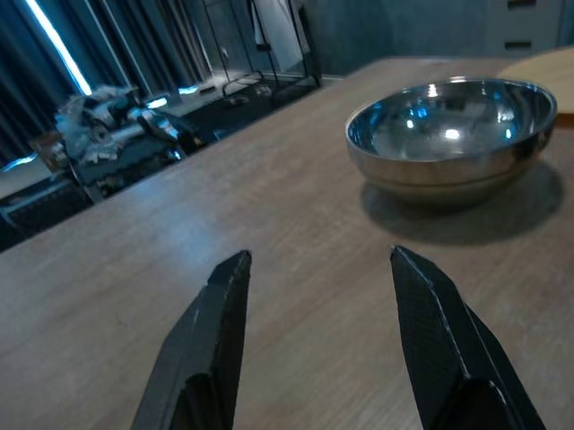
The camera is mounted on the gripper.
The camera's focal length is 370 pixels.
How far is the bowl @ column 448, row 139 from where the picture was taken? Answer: 32.4 centimeters
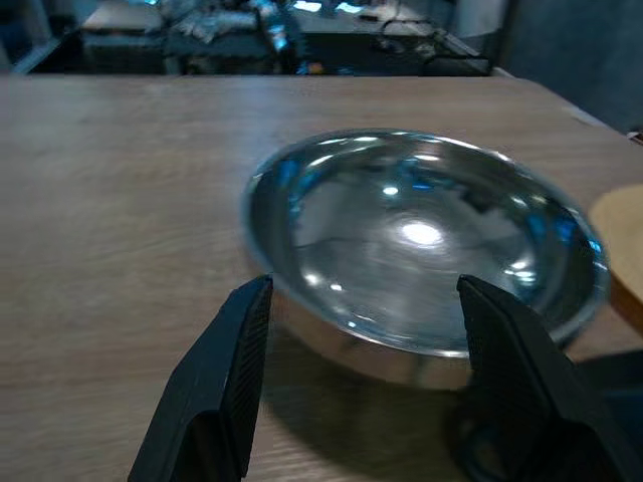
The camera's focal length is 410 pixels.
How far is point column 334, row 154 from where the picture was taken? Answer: 22.9 centimeters
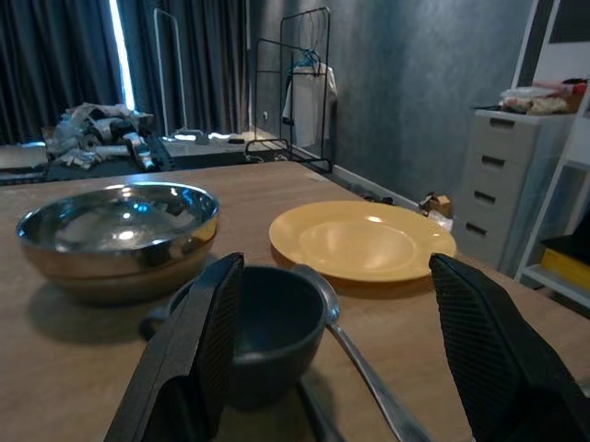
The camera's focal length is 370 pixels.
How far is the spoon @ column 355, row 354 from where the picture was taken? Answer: 28.7 centimeters
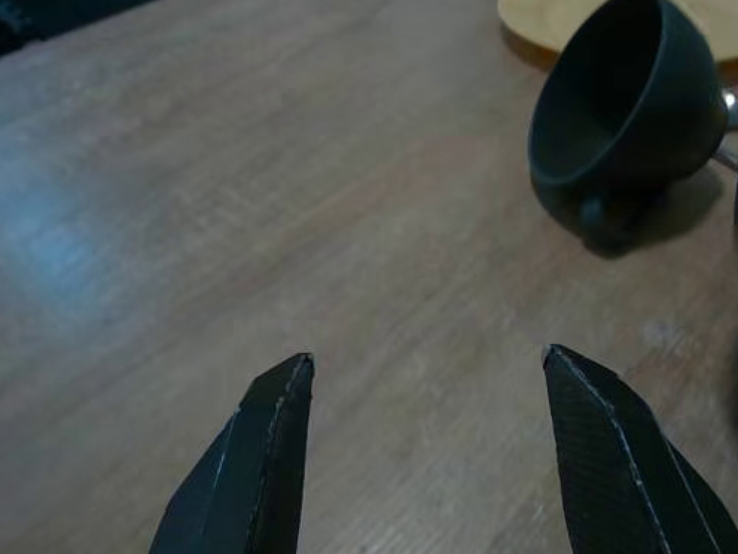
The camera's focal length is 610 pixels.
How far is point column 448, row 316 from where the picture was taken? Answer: 25.7 centimeters
